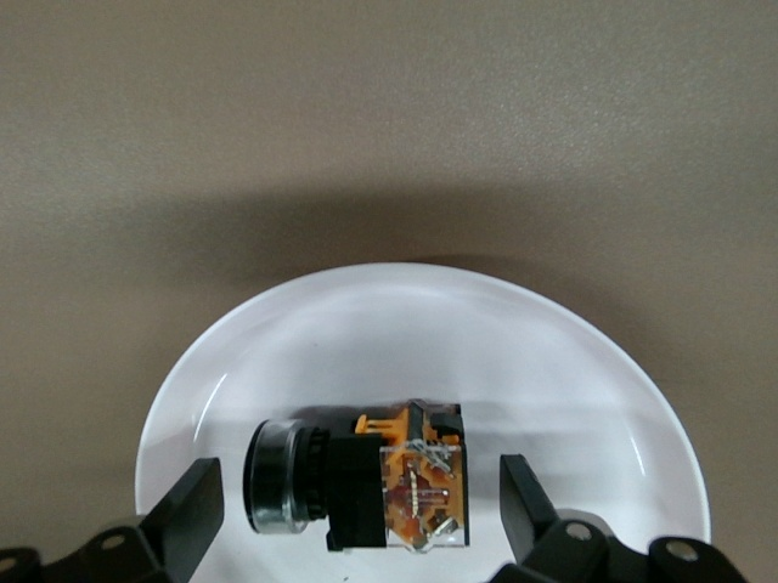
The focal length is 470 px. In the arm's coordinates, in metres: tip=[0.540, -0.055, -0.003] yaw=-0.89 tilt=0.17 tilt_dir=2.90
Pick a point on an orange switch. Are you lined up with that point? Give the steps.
Orange switch: at (360, 486)
Going straight down, the gripper lands at: (360, 464)
Offset right in the image ~ 0.005 m
Offset up in the image ~ 0.009 m (as if seen from straight overhead; perspective puts the point's pixel below the landing spot)
Image right, in the arm's axes = (cos(yaw), sin(yaw)) = (cos(-0.89), sin(-0.89)) = (0.629, -0.777)
Image up, in the arm's axes = (-sin(yaw), cos(yaw)) = (0.777, 0.629)
Move = offset right * image right + offset up * image up = 0.005 * (0.629, -0.777) + 0.009 * (0.777, 0.629) = (0.010, 0.002) m
New position = tip + move = (0.540, -0.055) + (0.010, 0.002) = (0.550, -0.053) m
Distance to move = sqrt(0.010**2 + 0.002**2) = 0.010 m
Lined up (within 0.02 m)? 0.010 < 0.02, so yes
